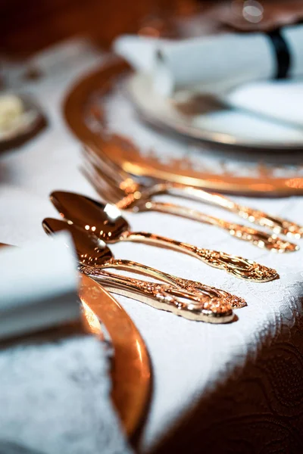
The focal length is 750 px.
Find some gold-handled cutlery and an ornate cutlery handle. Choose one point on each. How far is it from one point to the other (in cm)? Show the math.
Gold-handled cutlery: at (121, 231), depth ≈ 55.2 cm
Ornate cutlery handle: at (226, 225), depth ≈ 56.3 cm
Offset across the image ≈ 7.8 cm
Depth offset = 56.3 − 55.2 = 1.1 cm
Straight-line distance = √(offset across the image² + depth offset²) = √(7.8² + 1.1²) = 7.9 cm
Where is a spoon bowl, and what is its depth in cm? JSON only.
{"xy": [91, 215], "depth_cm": 56.2}
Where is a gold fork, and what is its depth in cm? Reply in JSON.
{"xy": [151, 205], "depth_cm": 59.3}
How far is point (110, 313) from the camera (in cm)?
46.4
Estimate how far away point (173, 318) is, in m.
0.471
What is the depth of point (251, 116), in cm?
70.3
